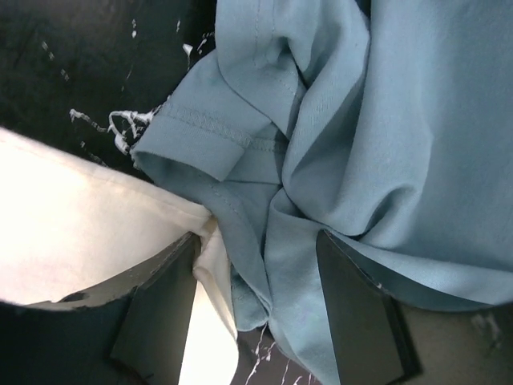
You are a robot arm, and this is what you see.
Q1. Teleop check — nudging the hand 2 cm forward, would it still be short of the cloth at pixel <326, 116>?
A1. yes

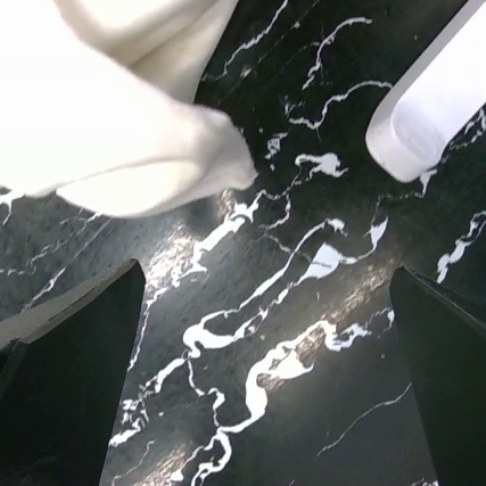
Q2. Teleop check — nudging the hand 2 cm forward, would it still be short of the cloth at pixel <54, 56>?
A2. yes

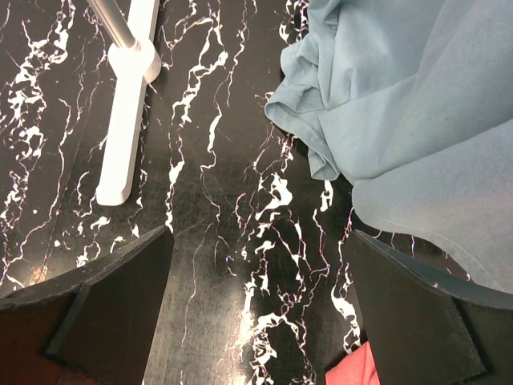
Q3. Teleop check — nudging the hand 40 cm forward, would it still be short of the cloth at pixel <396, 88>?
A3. no

